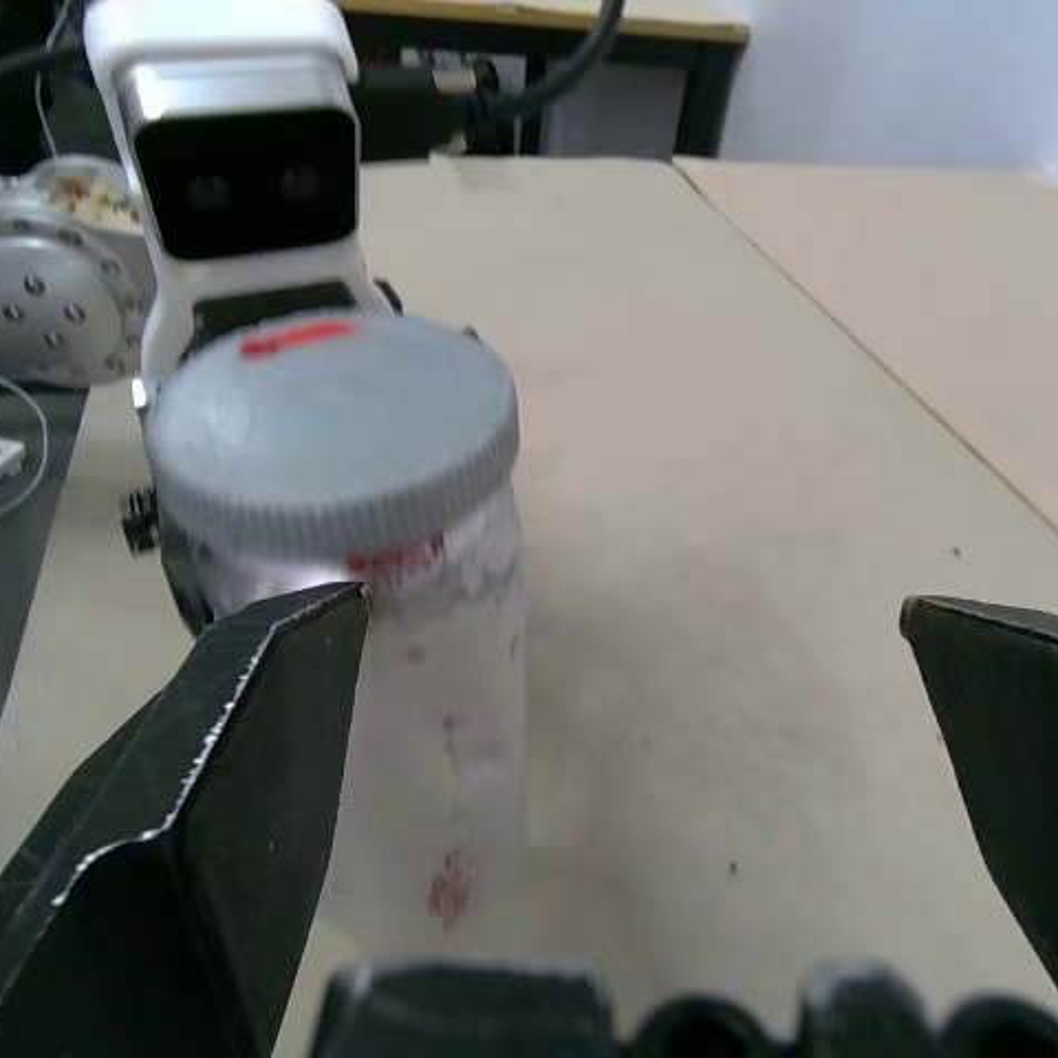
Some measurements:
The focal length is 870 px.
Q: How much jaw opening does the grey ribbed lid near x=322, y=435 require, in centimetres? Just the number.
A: 4.9
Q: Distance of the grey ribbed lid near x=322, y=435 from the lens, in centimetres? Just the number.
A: 11.1
